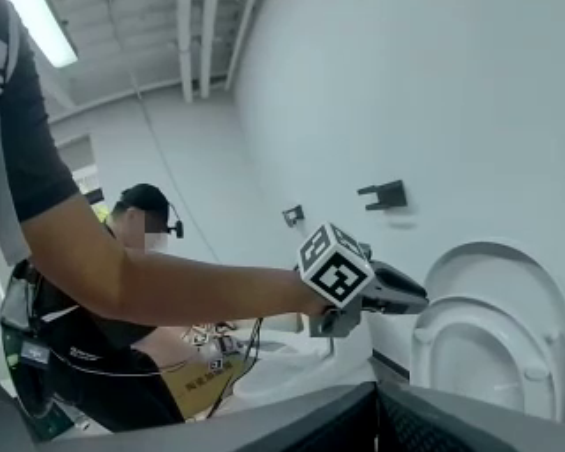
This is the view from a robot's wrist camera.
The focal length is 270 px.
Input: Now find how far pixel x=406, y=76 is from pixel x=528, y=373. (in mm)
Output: 826 millimeters or so.
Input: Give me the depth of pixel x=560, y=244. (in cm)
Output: Roughly 37.4 centimeters.
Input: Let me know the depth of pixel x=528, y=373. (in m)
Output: Approximately 0.252 meters.
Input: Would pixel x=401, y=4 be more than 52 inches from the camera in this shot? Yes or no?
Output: no
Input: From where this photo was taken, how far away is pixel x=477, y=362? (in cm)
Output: About 41.4 centimeters from the camera.
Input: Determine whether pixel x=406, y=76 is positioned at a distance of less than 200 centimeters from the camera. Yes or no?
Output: yes
